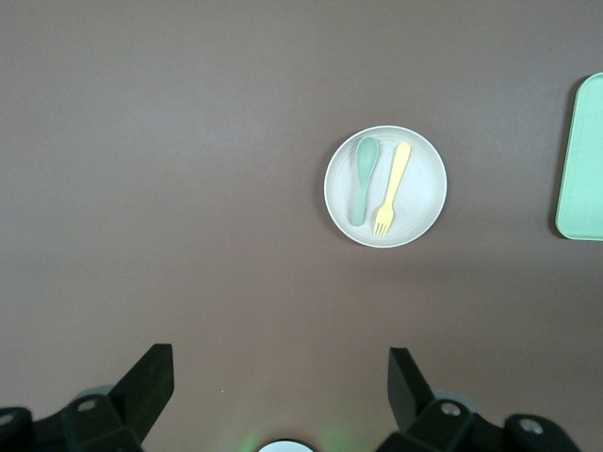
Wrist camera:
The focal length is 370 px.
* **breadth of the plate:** 207 mm
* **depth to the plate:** 619 mm
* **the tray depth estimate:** 591 mm
